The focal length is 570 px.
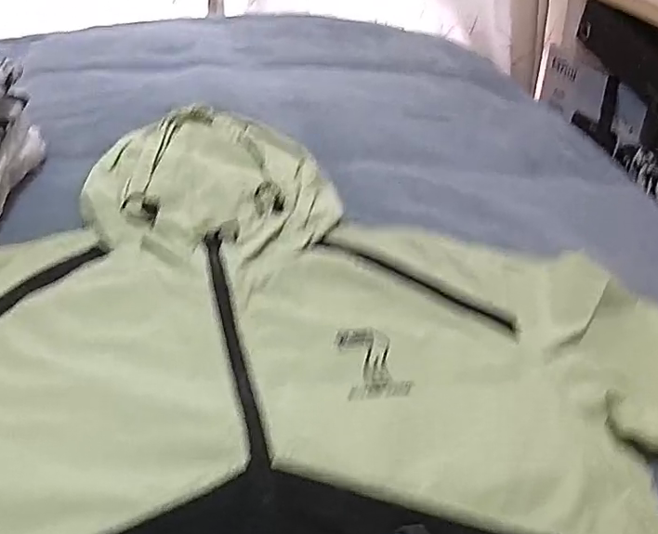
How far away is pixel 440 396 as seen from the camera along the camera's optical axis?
1.360 ft

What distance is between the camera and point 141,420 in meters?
0.347

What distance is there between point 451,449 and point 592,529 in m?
0.122

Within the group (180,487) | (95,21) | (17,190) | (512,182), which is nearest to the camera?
(180,487)

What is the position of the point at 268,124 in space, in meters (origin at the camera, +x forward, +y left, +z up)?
(0.761, 0.075, 0.193)

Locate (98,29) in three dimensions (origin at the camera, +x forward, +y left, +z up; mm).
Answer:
(1175, 487, 569)

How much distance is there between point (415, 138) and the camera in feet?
2.596

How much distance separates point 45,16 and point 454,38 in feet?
3.430

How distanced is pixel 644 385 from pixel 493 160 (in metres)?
0.409

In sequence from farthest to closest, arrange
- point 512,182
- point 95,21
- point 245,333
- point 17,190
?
1. point 95,21
2. point 512,182
3. point 17,190
4. point 245,333

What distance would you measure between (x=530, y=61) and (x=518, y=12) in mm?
142

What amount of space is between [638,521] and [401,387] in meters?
0.215

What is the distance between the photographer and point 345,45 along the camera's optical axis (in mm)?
1118

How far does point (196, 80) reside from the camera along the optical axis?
34.72 inches

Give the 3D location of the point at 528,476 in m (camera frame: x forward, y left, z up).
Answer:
(0.366, -0.146, -0.136)

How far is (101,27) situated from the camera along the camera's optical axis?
1.195m

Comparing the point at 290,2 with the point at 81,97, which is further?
the point at 290,2

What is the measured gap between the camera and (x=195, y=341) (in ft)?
1.350

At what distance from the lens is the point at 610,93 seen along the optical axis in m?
1.278

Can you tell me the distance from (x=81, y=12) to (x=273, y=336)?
1253 millimetres

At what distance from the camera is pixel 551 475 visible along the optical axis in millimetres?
369

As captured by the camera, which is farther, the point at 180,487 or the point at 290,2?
the point at 290,2

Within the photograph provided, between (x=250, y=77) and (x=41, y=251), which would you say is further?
(x=250, y=77)
